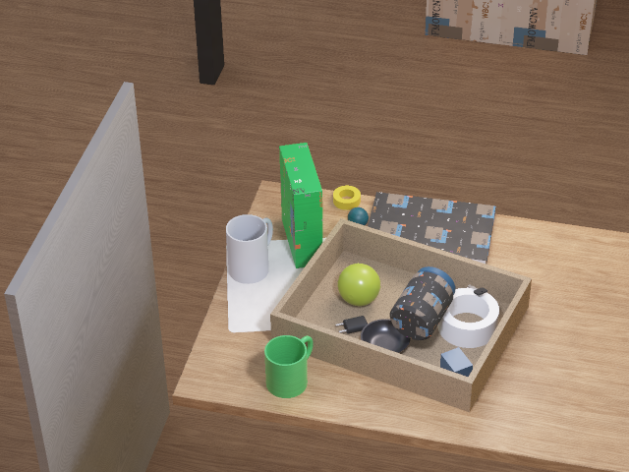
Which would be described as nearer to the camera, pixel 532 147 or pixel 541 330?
pixel 541 330

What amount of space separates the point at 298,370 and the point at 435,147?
1994 mm

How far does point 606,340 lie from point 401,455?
0.973m

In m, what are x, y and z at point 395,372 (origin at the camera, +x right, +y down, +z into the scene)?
(0.146, 0.246, 2.726)

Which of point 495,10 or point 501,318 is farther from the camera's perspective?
point 495,10

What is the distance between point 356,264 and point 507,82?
209.7 centimetres

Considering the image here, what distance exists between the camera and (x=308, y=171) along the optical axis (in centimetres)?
291.2

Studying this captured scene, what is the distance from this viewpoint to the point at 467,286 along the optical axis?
9.598 ft

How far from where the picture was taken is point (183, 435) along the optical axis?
3737 mm

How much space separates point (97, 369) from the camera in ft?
10.403

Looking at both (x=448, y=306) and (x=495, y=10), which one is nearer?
(x=448, y=306)

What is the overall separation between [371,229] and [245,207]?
4.783 ft

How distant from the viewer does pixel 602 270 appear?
297.6 centimetres

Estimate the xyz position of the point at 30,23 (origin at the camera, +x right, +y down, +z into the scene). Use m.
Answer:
(-0.960, -0.721, 5.118)

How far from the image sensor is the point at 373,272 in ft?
9.413

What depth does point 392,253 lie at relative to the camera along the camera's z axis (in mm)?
2963

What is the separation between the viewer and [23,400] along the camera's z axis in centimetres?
382.9
